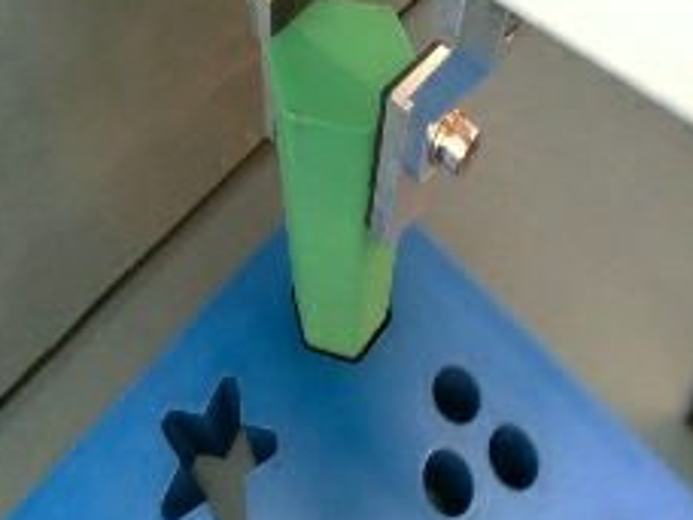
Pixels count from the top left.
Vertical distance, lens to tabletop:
233 millimeters
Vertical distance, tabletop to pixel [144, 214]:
18 millimeters
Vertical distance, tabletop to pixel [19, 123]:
69 millimeters
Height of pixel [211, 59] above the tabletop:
44 millimeters
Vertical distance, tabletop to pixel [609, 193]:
0 millimeters
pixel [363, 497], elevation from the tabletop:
49 millimeters
